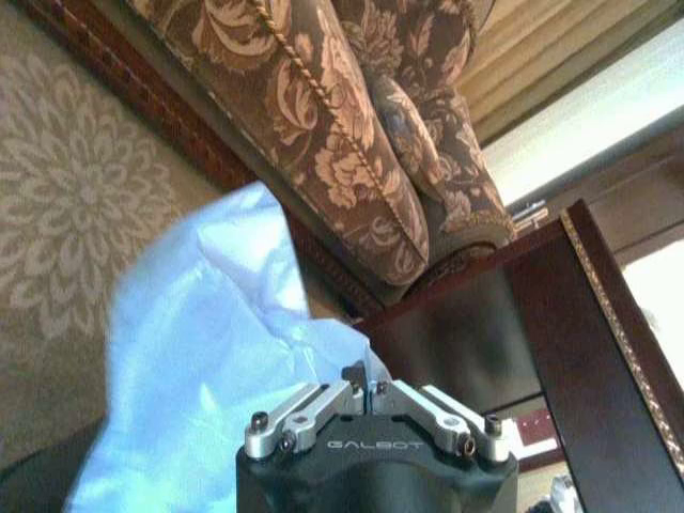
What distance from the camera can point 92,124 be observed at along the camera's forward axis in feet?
2.407

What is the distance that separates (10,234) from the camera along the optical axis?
0.557m

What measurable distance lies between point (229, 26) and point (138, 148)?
1.228 feet

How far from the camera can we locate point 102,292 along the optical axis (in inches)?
25.75

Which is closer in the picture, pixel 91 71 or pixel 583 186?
pixel 91 71

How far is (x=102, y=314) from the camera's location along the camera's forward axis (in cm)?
64.1

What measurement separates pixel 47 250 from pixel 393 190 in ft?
2.610

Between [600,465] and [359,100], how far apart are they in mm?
726

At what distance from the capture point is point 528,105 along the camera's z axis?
2.852m

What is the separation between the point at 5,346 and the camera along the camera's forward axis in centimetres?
51.2

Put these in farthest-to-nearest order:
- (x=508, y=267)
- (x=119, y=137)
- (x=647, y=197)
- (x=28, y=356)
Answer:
(x=647, y=197), (x=119, y=137), (x=508, y=267), (x=28, y=356)

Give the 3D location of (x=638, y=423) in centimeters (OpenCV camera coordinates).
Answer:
(44.6, 18.7, 52.5)

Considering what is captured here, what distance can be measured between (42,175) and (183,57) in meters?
0.302

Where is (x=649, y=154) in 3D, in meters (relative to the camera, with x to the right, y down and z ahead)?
(1.939, -0.510, 2.203)

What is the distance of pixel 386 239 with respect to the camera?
109.2cm

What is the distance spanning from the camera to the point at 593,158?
222.6 cm

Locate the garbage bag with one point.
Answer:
[203, 363]

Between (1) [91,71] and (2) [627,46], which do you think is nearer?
(1) [91,71]
